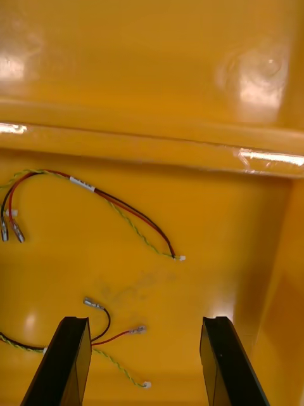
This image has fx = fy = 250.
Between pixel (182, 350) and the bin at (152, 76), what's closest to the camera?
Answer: bin at (152, 76)
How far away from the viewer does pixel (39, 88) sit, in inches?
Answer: 8.0
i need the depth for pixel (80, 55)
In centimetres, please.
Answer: 20.0
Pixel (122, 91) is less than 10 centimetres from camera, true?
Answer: no
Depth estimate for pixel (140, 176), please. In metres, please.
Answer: 0.225
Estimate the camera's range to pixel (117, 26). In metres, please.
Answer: 0.197
